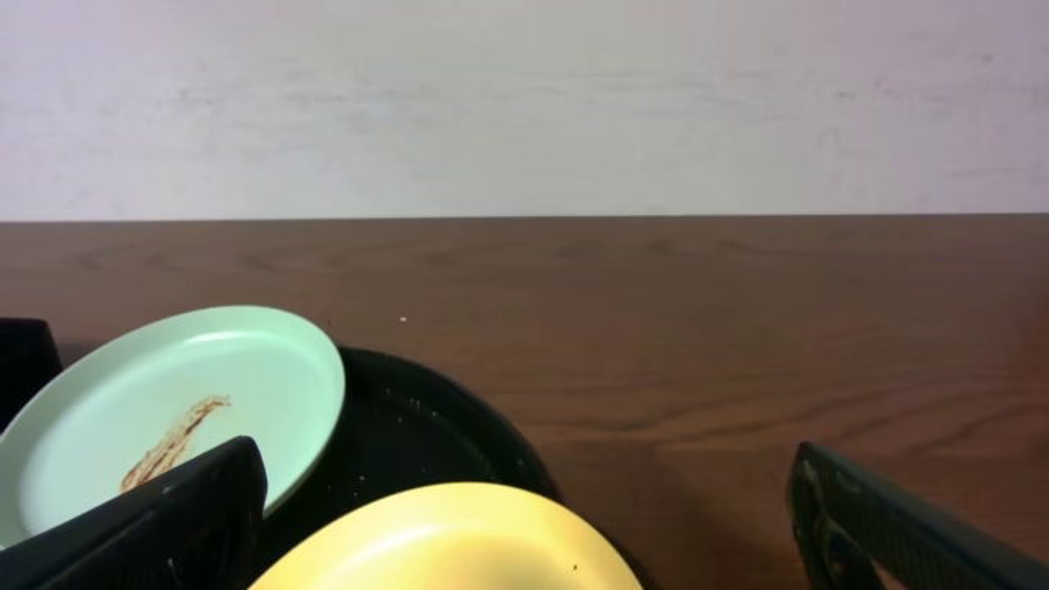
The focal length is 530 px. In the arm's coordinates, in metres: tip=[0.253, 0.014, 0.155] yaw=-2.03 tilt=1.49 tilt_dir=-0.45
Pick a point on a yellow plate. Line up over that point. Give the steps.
Yellow plate: pixel (449, 535)
Going straight down, the gripper lands: below the image
Error right in the image ≈ -0.044 m
Error up in the image ≈ 0.094 m
Image right, in the arm's axes = (cos(yaw), sin(yaw)) = (cos(-2.03), sin(-2.03)) = (-0.443, -0.896)
Image up, in the arm's axes = (-sin(yaw), cos(yaw)) = (0.896, -0.443)
Move = error right × image right + error up × image up = -0.044 × (-0.443, -0.896) + 0.094 × (0.896, -0.443) = (0.104, -0.002) m
Goal = tip + move = (0.253, 0.014) + (0.104, -0.002) = (0.357, 0.012) m
Distance to move = √(0.104² + (-0.002)²) = 0.104 m
Lined up before moving (within 0.02 m)? 0.104 ≥ 0.02, so no
